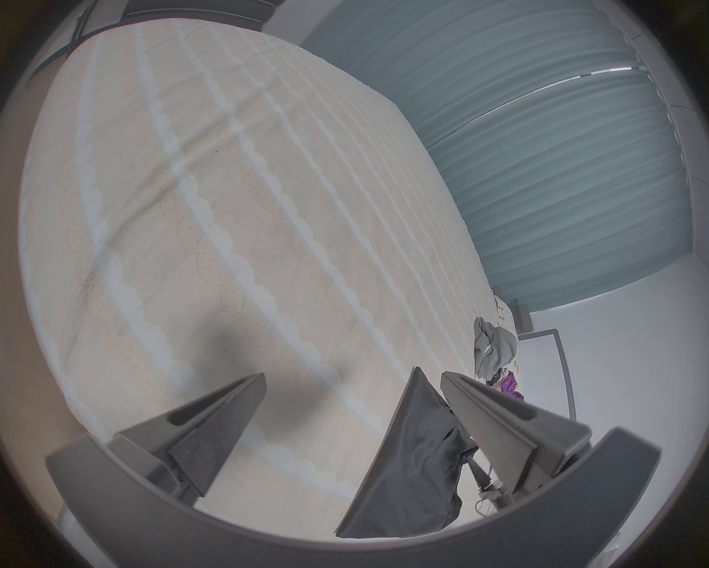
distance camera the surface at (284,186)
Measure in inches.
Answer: 7.0 in
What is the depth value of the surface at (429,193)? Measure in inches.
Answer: 23.1 in
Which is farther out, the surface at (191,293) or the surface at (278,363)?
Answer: the surface at (278,363)
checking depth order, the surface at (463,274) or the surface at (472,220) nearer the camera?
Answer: the surface at (463,274)
